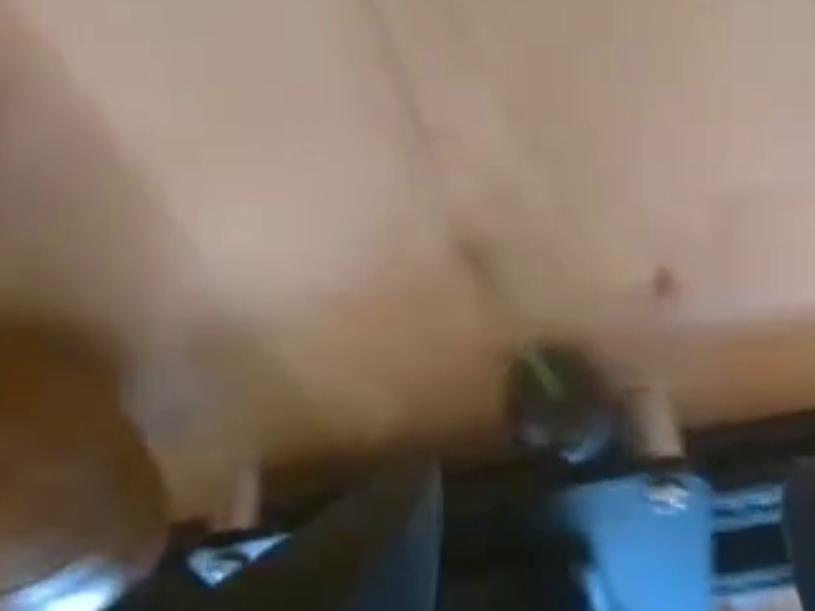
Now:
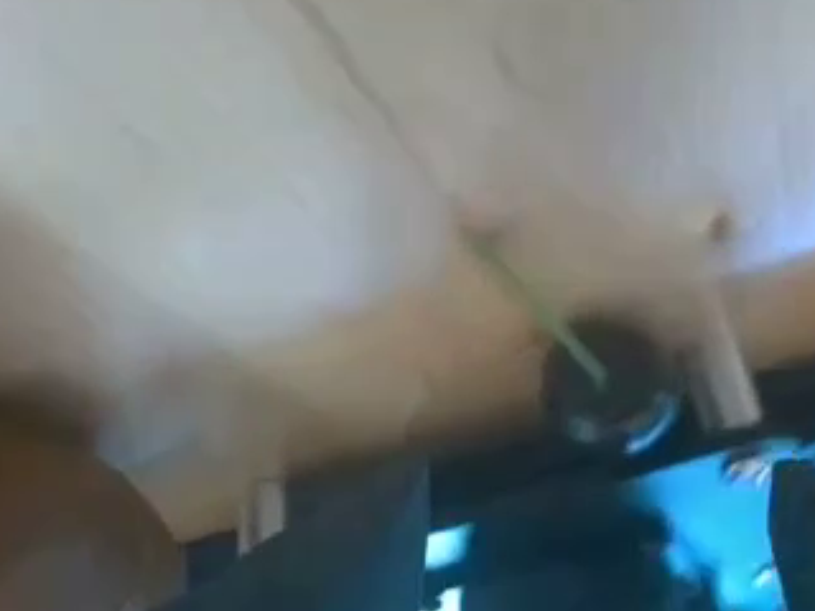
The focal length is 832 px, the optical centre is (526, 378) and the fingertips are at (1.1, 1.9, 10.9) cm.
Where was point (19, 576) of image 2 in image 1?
[41, 469]
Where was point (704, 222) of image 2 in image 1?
[651, 276]
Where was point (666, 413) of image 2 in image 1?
[603, 433]
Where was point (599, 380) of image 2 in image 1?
[553, 394]
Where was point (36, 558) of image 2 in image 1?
[57, 458]
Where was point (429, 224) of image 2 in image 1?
[435, 234]
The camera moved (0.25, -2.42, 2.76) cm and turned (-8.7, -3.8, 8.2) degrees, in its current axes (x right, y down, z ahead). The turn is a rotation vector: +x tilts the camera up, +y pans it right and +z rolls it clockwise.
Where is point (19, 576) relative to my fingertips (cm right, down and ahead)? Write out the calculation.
Same point in image 1: (41, 469)
Lens distortion: small
Corrected for the turn = (41, 469) rotated by (8.7, 3.8, -8.2) degrees = (125, 403)
Shift in y = 403 - 576 = -173 px
Pixels from centre = 403 - 378 = 25 px
Depth = (focal length * move down - pixels from centre * move ahead) / shift = (832 * (-2.42) - 25 * 2.76) / (-173) = (-2013.44 - 69) / (-173) = -2082.44 / (-173) = 12.0 cm
Right of the camera = (x - centre x) * depth / focal length = (19 - 526) * 12.0 / 832 = -7.3 cm
Down from the camera = (y - centre y) * depth / focal length = (576 - 378) * 12.0 / 832 = 2.9 cm
Offset = (right, down, depth) - fingertips = (-7.3, 2.9, 12.0) - (1.1, 1.9, 10.9) = (-8.4, 1.0, 1.1) cm
Between the fingers? no
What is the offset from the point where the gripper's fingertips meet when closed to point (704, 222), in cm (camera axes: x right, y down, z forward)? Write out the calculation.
Same point in image 1: (651, 276)
Lens distortion: small
Corrected for the turn = (651, 276) rotated by (8.7, 3.8, -8.2) degrees = (687, 121)
Shift in y = 121 - 222 = -101 px
Pixels from centre = 121 - 378 = -257 px
Depth = (focal length * move down - pixels from centre * move ahead) / shift = (832 * (-2.42) - (-257) * 2.76) / (-101) = (-2013.44 - (-709.32)) / (-101) = -1304.12 / (-101) = 12.9 cm
Right of the camera = (x - centre x) * depth / focal length = (704 - 526) * 12.9 / 832 = 2.8 cm
Down from the camera = (y - centre y) * depth / focal length = (222 - 378) * 12.9 / 832 = -2.4 cm
Offset = (right, down, depth) - fingertips = (2.8, -2.4, 12.9) - (1.1, 1.9, 10.9) = (1.7, -4.3, 2.0) cm
Between the fingers? no
